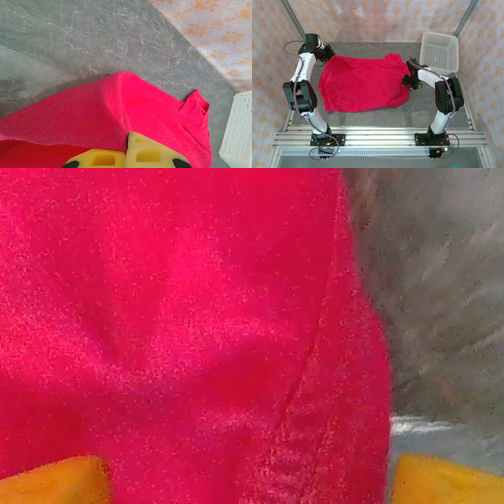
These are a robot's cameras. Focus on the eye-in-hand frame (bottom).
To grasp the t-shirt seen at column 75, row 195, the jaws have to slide left.
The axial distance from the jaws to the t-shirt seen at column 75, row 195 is 1.2 in.
